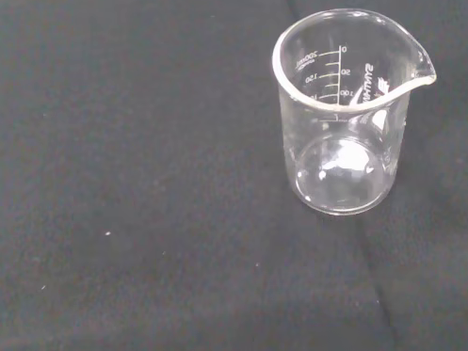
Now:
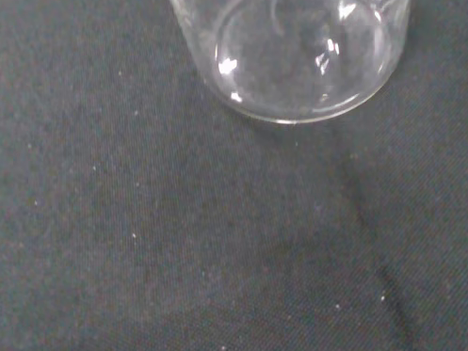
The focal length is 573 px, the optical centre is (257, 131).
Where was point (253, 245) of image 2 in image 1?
[317, 273]
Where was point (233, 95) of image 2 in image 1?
[306, 197]
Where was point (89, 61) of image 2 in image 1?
[229, 172]
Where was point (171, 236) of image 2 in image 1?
[276, 266]
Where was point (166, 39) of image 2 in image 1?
[269, 163]
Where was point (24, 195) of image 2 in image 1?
[201, 240]
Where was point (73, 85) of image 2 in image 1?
[221, 184]
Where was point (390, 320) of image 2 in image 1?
[381, 311]
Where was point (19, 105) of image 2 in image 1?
[193, 193]
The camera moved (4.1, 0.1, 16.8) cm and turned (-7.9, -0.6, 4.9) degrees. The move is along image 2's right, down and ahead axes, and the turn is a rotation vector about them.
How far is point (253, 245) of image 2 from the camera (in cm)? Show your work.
Same point in image 1: (317, 273)
Lens distortion: small
Without the rotation = (317, 273) rotated by (7.9, 0.6, -4.9) degrees = (330, 186)
Parallax in x = 330 - 253 = 77 px
Pixels from centre = 330 - 257 = 73 px
Depth = (focal length * move right - pixels from centre * move ahead) / parallax = (573 * 4.1 - 73 * 16.8) / 77 = (2349.3 - 1226.4) / 77 = 1122.9 / 77 = 14.6 cm
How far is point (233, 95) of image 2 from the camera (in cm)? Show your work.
Same point in image 1: (306, 197)
Lens distortion: small
Without the rotation = (306, 197) rotated by (7.9, 0.6, -4.9) degrees = (314, 113)
Parallax in x = 314 - 233 = 81 px
Pixels from centre = 314 - 257 = 57 px
Depth = (focal length * move right - pixels from centre * move ahead) / parallax = (573 * 4.1 - 57 * 16.8) / 81 = (2349.3 - 957.6) / 81 = 1391.7 / 81 = 17.2 cm
